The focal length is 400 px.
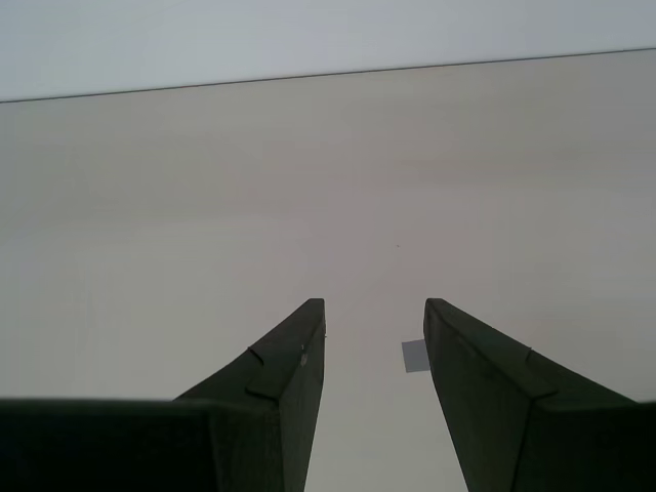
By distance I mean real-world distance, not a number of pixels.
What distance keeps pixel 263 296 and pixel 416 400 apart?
0.470ft

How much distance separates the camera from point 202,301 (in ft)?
1.071

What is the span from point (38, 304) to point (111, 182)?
11.8 centimetres

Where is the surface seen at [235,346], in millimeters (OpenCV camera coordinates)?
(-79, 76, 316)

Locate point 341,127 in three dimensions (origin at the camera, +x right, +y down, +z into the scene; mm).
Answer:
(5, -112, 369)

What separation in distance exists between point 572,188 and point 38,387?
466mm

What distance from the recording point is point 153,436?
0.112 feet

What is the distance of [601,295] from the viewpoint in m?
0.318

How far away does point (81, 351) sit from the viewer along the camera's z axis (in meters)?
0.318

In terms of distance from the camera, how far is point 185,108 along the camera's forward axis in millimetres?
379

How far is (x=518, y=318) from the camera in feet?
1.035

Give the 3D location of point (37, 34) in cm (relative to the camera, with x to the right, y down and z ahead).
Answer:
(-23.7, -17.1, 31.7)

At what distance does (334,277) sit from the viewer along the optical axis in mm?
330

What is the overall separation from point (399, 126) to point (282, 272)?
0.557 ft

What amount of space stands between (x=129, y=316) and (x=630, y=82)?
494 millimetres

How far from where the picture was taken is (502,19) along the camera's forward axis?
346 millimetres

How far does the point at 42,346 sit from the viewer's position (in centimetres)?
31.9

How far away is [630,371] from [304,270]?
26.1 centimetres
